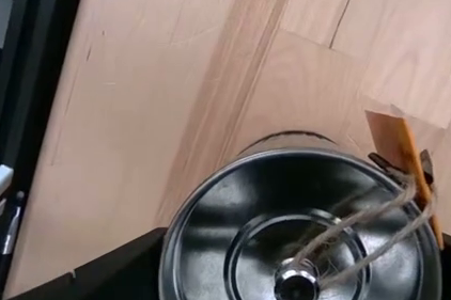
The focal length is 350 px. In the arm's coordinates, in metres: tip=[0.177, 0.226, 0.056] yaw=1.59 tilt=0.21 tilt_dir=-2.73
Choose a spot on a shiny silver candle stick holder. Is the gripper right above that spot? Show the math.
Shiny silver candle stick holder: pixel (300, 278)
Going straight down, the gripper lands at: (301, 246)
Error right in the picture ≈ 0.000 m
Error up in the picture ≈ 0.001 m
Picture right, in the arm's axes = (cos(yaw), sin(yaw)) = (cos(1.59), sin(1.59)) = (-0.019, 1.000)
Picture up, in the arm's axes = (-sin(yaw), cos(yaw)) = (-1.000, -0.019)
Move = error right * picture right + error up * picture up = 0.000 * (-0.019, 1.000) + 0.001 * (-1.000, -0.019) = (-0.001, 0.000) m
Target = tip + move = (0.177, 0.226) + (-0.001, 0.000) = (0.176, 0.226) m
Distance to move = sqrt((-0.001)^2 + 0.000^2) = 0.001 m
Lined up (within 0.02 m)? 0.001 < 0.02, so yes
